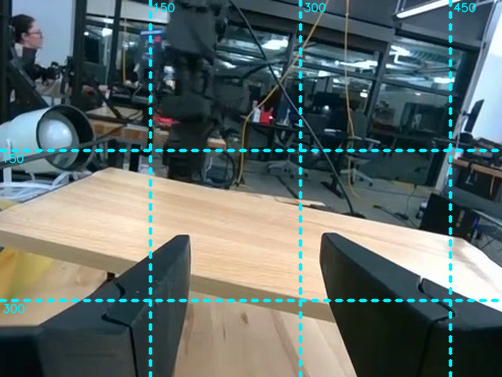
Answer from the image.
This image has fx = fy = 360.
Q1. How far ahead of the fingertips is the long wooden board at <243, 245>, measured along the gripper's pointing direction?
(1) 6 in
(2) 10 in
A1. (1) 6 in

